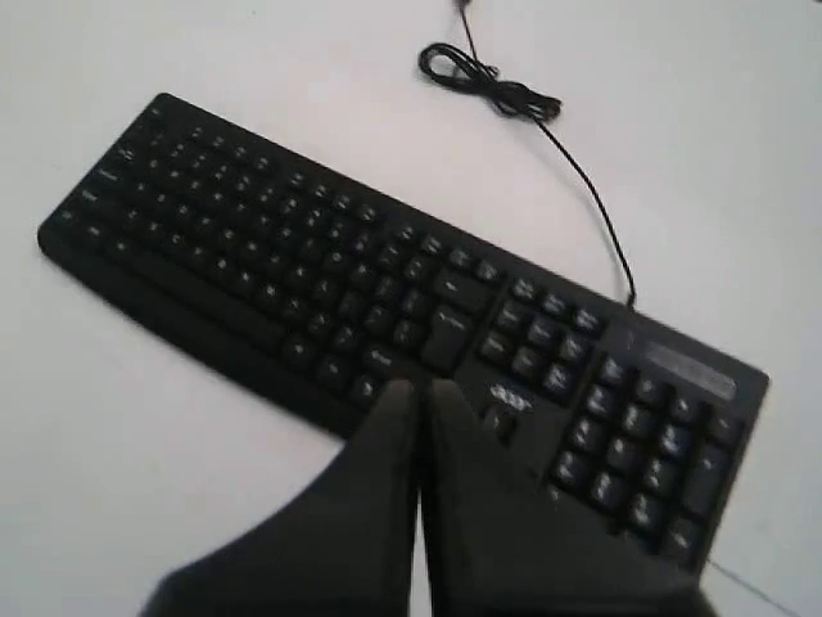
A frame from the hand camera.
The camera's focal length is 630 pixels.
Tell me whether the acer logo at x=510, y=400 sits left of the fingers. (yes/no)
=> No.
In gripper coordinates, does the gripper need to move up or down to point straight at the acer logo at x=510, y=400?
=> Move down.
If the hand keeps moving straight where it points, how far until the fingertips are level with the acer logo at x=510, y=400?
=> 0.198 meters ahead.
